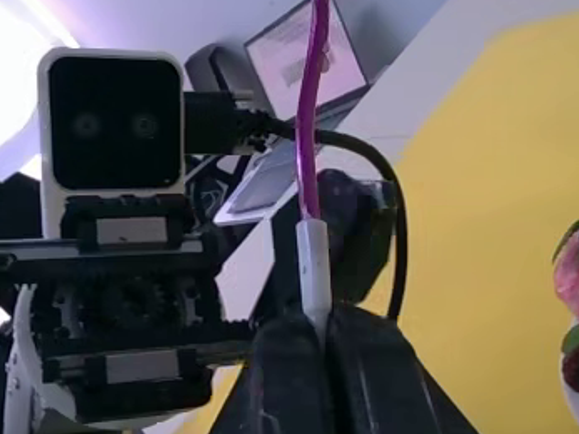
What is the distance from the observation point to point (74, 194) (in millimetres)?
201

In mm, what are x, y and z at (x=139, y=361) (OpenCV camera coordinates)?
(-40, 39, 174)

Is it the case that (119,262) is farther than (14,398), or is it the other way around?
(14,398)

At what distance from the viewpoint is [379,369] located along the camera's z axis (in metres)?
0.074

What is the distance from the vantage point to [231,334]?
0.182m

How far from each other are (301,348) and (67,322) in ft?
0.371

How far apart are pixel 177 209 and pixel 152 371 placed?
1.97 inches

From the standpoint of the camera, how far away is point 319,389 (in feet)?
0.231

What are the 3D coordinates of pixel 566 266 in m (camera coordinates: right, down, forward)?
(0.103, 0.019, 0.248)

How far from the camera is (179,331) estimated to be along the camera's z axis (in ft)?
0.585

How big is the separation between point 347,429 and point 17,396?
10.38 inches

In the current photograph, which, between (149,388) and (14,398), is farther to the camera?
(14,398)

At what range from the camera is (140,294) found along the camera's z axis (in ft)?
0.597

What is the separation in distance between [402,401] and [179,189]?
14.9cm

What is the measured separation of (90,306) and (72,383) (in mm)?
21

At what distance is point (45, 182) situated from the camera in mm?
202

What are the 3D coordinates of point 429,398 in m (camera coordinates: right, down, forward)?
(0.015, 0.020, 0.071)

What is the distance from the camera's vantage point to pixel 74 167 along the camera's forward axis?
0.201m

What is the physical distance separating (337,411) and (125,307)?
0.389 feet

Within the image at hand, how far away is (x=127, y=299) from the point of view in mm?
181
